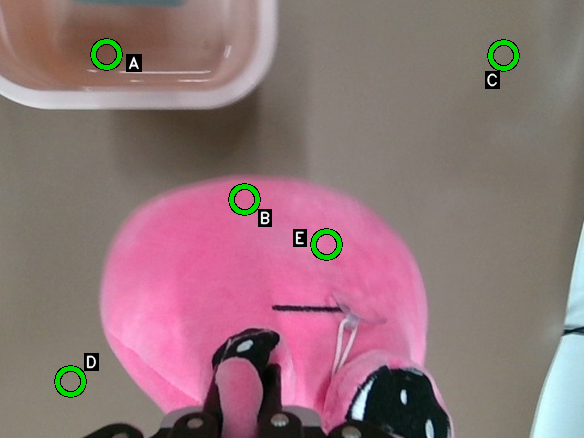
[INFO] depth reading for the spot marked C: 50.8 cm.
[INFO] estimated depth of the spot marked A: 44.2 cm.
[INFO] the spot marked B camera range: 26.4 cm.
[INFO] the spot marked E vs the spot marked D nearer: The spot marked E.
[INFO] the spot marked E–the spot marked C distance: 40.9 cm.
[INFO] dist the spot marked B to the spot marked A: 29.1 cm.
